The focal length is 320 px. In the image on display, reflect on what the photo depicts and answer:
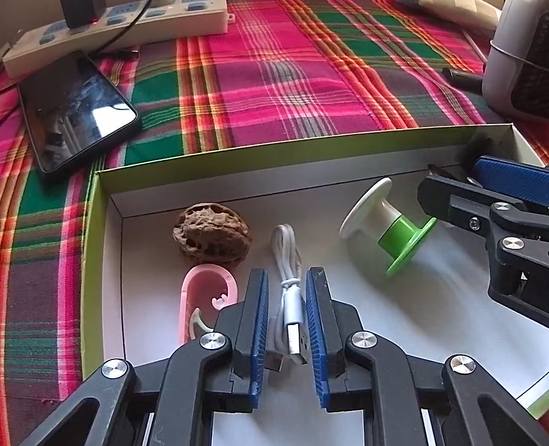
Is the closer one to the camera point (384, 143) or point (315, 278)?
point (315, 278)

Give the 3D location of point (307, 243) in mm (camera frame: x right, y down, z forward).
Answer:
(15, 10, 149)

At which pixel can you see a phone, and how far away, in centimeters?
[77, 110], 18.6 centimeters

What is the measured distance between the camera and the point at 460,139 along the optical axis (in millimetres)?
161

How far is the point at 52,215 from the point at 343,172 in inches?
6.43

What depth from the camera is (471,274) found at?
0.142m

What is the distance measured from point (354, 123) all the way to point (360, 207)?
0.093 m

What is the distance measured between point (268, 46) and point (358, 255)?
208mm

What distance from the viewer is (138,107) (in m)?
0.200

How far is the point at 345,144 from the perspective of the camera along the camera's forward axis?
0.145m

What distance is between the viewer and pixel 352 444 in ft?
0.334

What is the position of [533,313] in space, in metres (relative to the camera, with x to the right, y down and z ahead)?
(0.071, 0.027, 0.065)

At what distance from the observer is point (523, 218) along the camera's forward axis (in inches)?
3.28

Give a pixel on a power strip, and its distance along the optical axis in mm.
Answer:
[168, 22], 244 mm

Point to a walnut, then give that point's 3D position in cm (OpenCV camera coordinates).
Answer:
[211,234], at (-2.4, 0.5, 12.0)

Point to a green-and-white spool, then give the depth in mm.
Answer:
(390, 225), 129 mm

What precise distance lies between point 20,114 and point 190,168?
0.204m

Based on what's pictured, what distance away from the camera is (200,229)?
12.0 cm

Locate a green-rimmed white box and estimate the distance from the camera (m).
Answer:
(106,238), 0.126 m

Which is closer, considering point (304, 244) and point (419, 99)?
point (304, 244)

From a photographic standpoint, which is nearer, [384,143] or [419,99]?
[384,143]

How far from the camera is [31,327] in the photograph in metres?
0.118

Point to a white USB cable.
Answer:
[292,301]
